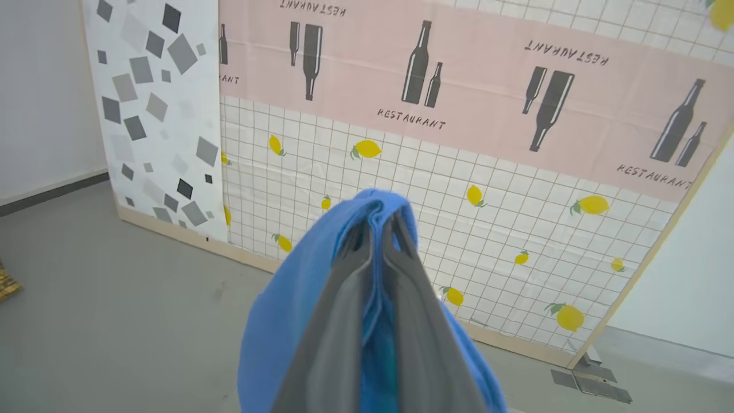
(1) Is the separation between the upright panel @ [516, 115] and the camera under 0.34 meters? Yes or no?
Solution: no
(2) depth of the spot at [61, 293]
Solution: Estimated at 83.8 centimeters.
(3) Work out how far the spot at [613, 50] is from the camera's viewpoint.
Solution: Roughly 56.4 centimeters.
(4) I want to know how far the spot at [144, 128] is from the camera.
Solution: Approximately 94.5 centimeters.
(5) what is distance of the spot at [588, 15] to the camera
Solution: The spot at [588, 15] sits about 55.3 centimeters away.
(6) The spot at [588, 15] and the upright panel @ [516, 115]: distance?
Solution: The distance is about 23.2 centimeters.
